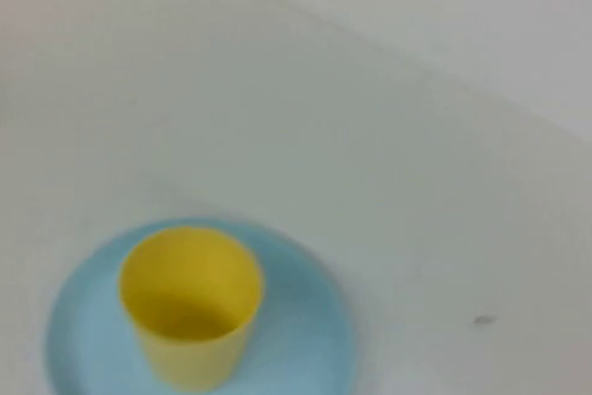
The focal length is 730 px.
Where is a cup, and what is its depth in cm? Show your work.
Pixel: (190, 280)
Opposite edges: (166, 229), (230, 373)
Apparent size = √((230 − 166)² + (373 − 229)²) = 158 px
True size ≈ 9.2 cm
Depth = focal length × true size / apparent size = 730 × 9.2 / 158 = 42.5 cm
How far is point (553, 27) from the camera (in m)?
0.523
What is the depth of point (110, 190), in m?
0.517
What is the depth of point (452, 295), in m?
0.487
